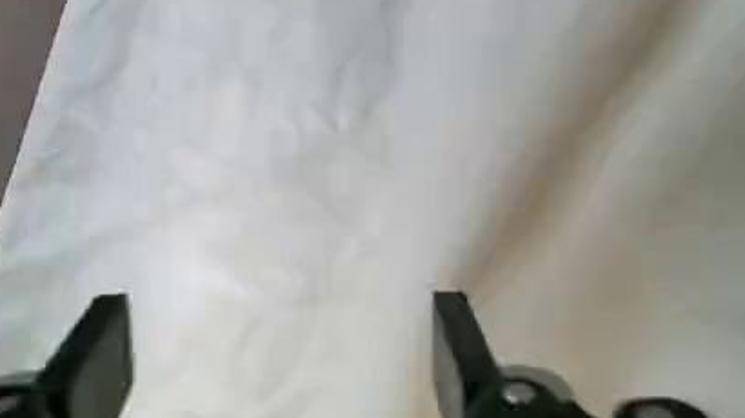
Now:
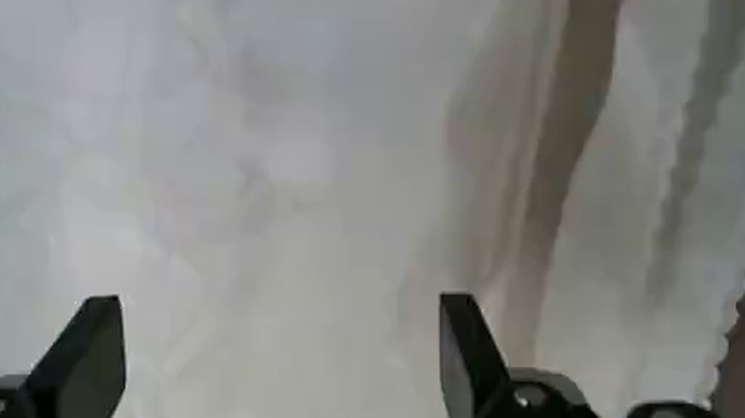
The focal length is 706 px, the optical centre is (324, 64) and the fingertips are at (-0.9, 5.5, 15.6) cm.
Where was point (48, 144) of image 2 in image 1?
[161, 187]
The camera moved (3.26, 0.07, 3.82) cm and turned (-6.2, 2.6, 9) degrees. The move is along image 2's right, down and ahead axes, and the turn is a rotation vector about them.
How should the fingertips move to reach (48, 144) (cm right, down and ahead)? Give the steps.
Same point in image 1: (161, 187)
Lens distortion: small
Without the rotation = (161, 187) rotated by (6.2, -2.6, -9) degrees = (145, 137)
Parallax in x = 145 - 48 = 97 px
Pixels from centre = 145 - 324 = -179 px
Depth = (focal length * move right - pixels from centre * move ahead) / parallax = (706 * 3.26 - (-179) * 3.82) / 97 = (2301.56 - (-683.78)) / 97 = 2985.34 / 97 = 30.8 cm
Right of the camera = (x - centre x) * depth / focal length = (48 - 324) * 30.8 / 706 = -12.0 cm
Down from the camera = (y - centre y) * depth / focal length = (144 - 64) * 30.8 / 706 = 3.5 cm
Offset = (right, down, depth) - fingertips = (-12.0, 3.5, 30.8) - (-0.9, 5.5, 15.6) = (-11.1, -2.0, 15.2) cm
Between the fingers? no
